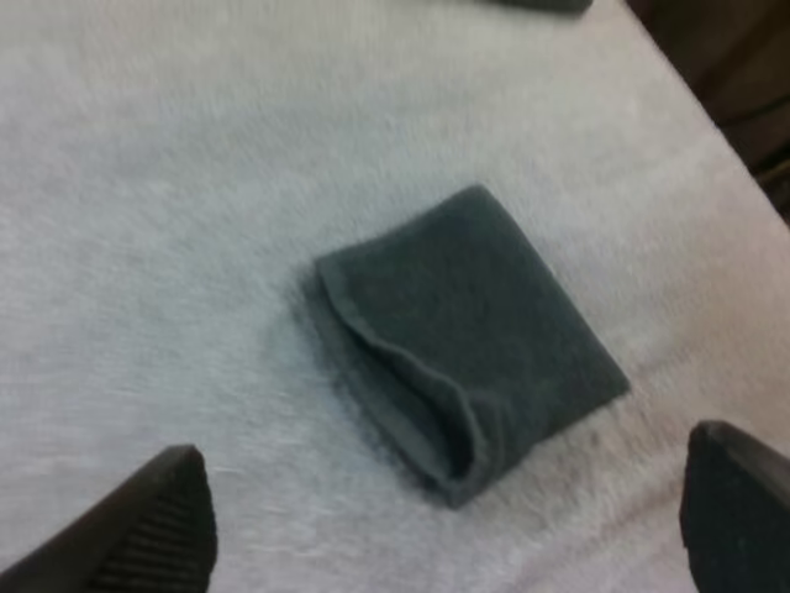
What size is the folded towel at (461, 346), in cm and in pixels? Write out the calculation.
Real size ≈ 13.0 cm
Opposite edges: (384, 234), (531, 448)
Size in the image = √((531 − 384)² + (448 − 234)²) = 260 px
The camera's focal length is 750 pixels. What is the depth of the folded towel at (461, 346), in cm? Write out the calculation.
Depth = focal length × real size / size in the image = 750 × 13.0 / 260 = 37.5 cm
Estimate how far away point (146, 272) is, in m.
0.34
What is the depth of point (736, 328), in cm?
45.5
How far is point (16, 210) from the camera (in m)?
0.33
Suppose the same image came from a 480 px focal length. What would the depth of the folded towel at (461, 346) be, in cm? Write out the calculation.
Depth = focal length × real size / size in the image = 480 × 13.0 / 260 = 24.0 cm
